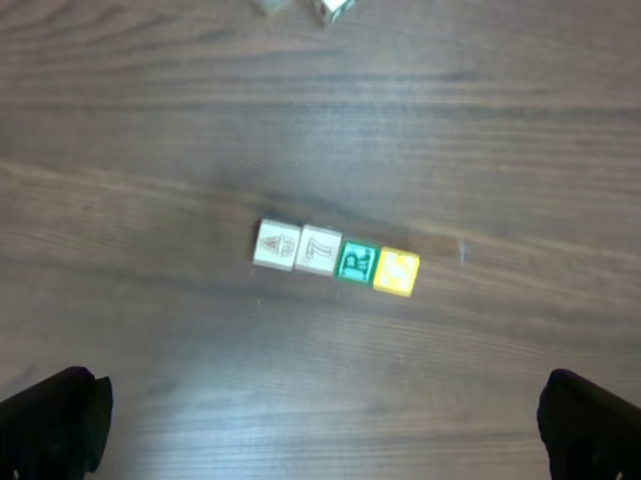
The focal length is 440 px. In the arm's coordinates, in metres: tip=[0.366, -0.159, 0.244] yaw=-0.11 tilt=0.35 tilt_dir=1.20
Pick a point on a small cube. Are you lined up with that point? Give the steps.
Small cube: at (278, 235)
Going straight down, the gripper lands at: (278, 251)
Gap right in the image ≈ 0.000 m
Gap up in the image ≈ 0.012 m
Image right, in the arm's axes = (cos(yaw), sin(yaw)) = (cos(-0.11), sin(-0.11)) = (0.994, -0.110)
Image up, in the arm's axes = (-sin(yaw), cos(yaw)) = (0.110, 0.994)
Move = gap right × image right + gap up × image up = 0.000 × (0.994, -0.110) + 0.012 × (0.110, 0.994) = (0.001, 0.012) m
New position = tip + move = (0.366, -0.159) + (0.001, 0.012) = (0.367, -0.147) m
Distance to move = √(0.001² + 0.012²) = 0.012 m
Lined up (within 0.02 m)? 0.012 < 0.02, so yes
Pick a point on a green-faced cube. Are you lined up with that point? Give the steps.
Green-faced cube: at (358, 255)
Going straight down, the gripper lands at: (278, 251)
Gap right in the image ≈ 0.059 m
Gap up in the image ≈ -0.003 m
Image right, in the arm's axes = (cos(yaw), sin(yaw)) = (cos(-0.11), sin(-0.11)) = (0.994, -0.110)
Image up, in the arm's axes = (-sin(yaw), cos(yaw)) = (0.110, 0.994)
Move = gap right × image right + gap up × image up = 0.059 × (0.994, -0.110) + (-0.003) × (0.110, 0.994) = (0.058, -0.009) m
New position = tip + move = (0.366, -0.159) + (0.058, -0.009) = (0.424, -0.168) m
Distance to move = √(0.058² + (-0.009)²) = 0.059 m
Lined up (within 0.02 m)? 0.059 ≥ 0.02, so no
